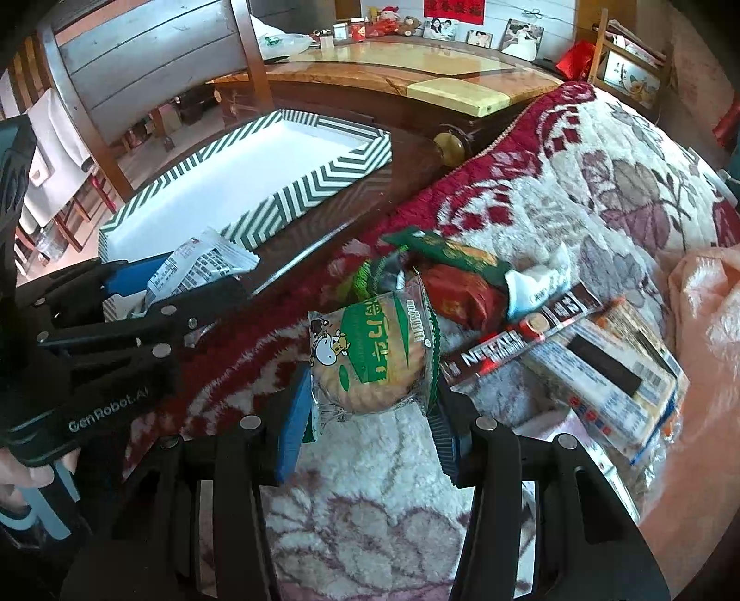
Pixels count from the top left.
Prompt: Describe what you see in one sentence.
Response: Black gripper jaws are around a wrapped round biscuit above a red and cream floral cover with assorted snack packets, with a striped-edged white tray, a wooden chair and a table with framed photos behind.

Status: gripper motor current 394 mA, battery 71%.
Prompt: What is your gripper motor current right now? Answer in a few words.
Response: 394 mA

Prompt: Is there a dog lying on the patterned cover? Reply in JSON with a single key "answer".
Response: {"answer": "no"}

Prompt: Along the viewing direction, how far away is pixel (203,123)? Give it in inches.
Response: 64.0 inches

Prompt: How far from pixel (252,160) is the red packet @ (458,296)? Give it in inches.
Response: 12.6 inches

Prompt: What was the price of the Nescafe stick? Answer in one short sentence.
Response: I can't tell its price from the photo.

